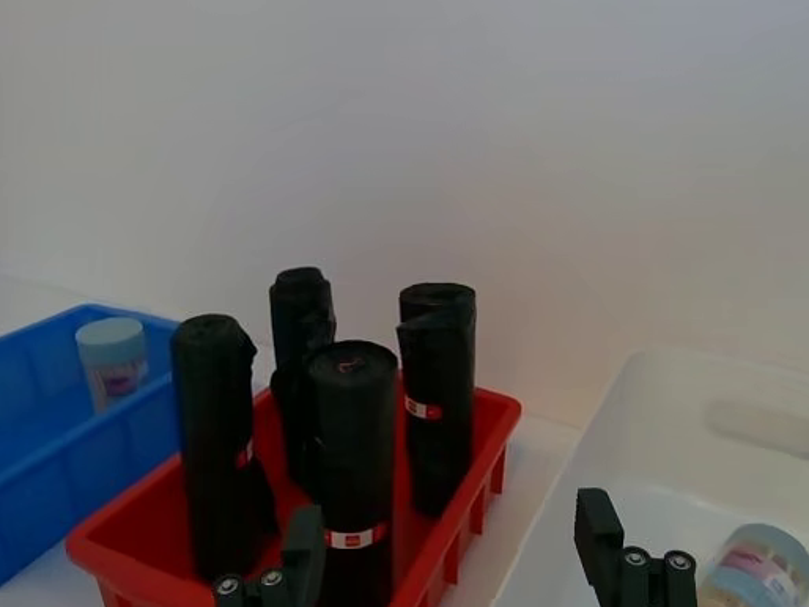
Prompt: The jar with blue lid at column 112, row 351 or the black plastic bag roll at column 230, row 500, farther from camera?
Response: The jar with blue lid

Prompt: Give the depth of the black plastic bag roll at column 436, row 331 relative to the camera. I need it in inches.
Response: 14.3 inches

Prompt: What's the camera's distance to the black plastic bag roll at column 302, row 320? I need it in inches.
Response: 15.5 inches

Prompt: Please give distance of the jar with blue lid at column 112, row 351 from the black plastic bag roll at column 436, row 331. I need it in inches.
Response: 10.9 inches

